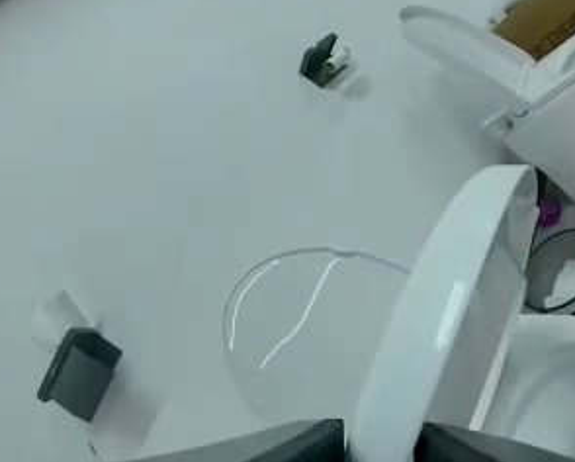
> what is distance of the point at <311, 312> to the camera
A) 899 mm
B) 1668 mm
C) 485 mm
C
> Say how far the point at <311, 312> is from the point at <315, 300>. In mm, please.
21 mm.
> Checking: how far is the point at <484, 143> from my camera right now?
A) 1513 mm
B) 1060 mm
B
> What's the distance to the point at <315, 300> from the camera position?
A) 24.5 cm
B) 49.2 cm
B
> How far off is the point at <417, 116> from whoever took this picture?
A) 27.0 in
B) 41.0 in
B
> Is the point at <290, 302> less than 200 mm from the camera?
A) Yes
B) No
B
